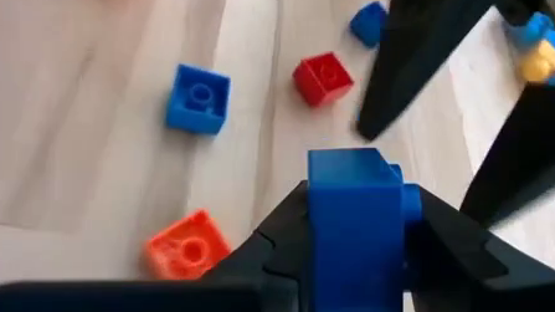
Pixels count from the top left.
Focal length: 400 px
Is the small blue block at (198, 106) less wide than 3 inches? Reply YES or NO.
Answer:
YES
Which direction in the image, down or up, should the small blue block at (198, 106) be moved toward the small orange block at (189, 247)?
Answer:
down
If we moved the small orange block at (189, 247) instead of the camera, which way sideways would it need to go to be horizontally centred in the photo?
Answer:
right
